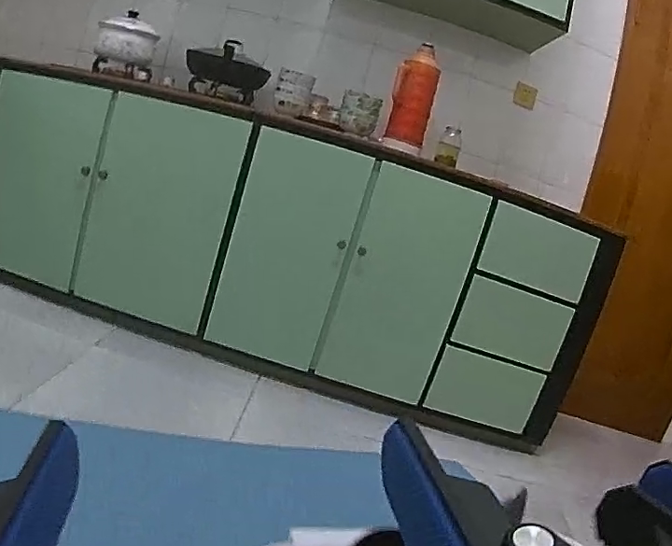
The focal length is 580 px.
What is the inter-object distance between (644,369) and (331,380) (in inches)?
60.98

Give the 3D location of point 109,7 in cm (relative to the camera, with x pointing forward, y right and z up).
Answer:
(208.2, -91.1, 113.6)

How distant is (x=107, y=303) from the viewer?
70.13 inches

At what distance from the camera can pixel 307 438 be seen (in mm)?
1519

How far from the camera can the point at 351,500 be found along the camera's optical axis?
408mm

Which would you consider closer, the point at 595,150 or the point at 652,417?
the point at 595,150

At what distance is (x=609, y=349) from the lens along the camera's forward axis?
7.603 ft

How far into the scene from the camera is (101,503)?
12.05 inches

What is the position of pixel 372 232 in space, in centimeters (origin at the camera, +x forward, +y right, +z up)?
(168.9, 11.0, 11.8)

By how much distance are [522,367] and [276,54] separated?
1.454 meters

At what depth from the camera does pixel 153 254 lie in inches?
68.37

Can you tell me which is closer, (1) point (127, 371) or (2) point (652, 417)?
(1) point (127, 371)

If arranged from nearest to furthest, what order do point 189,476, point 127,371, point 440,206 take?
point 189,476 → point 127,371 → point 440,206

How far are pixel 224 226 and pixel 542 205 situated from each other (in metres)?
0.975

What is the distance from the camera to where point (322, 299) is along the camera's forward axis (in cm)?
174.0

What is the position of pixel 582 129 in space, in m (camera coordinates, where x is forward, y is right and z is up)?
(2.130, 1.026, 0.573)

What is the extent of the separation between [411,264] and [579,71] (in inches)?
46.24

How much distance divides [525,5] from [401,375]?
125.0cm

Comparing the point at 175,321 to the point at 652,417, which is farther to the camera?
the point at 652,417

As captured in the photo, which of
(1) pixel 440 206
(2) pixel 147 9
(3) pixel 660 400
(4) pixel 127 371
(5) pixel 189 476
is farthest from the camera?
(3) pixel 660 400

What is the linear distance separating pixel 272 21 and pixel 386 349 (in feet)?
4.349

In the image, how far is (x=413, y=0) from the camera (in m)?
1.927

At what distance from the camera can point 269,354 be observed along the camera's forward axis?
178.8cm
